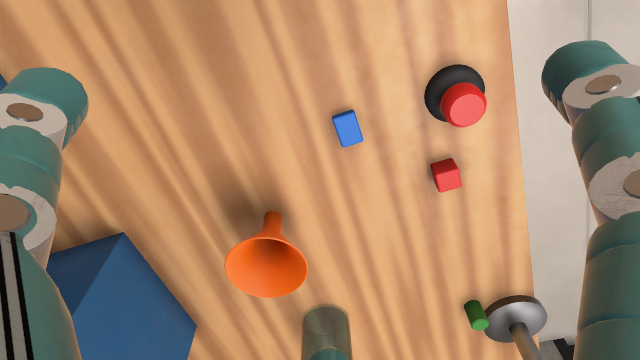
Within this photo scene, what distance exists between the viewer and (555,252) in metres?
1.737

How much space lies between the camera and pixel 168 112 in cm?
49.1

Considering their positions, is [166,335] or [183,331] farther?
[183,331]

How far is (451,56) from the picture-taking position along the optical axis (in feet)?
1.506

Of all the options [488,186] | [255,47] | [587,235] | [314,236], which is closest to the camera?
[255,47]

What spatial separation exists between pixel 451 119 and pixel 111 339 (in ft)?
1.583

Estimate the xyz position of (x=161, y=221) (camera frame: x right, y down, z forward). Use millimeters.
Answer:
(-224, 59, 579)

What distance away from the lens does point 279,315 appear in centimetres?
68.8

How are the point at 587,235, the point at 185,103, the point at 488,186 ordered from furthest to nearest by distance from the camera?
the point at 587,235 > the point at 488,186 > the point at 185,103

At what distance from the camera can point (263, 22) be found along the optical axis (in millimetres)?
437

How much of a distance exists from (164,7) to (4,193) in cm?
41.5

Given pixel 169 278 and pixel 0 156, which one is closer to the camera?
pixel 0 156

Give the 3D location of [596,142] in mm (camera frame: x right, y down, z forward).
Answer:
(54, -7, 80)

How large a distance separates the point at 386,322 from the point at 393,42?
0.469 m

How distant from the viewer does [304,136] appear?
0.510m

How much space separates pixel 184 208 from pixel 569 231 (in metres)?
1.648

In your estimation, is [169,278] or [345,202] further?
[169,278]

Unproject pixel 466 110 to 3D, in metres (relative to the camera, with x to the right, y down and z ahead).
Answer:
(0.157, -0.074, 0.438)

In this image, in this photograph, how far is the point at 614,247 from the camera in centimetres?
6.3

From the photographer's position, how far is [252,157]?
20.67 inches

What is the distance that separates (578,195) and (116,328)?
5.404ft

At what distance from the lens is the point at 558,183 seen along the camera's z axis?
154.9 centimetres

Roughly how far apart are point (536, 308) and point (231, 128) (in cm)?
55.5
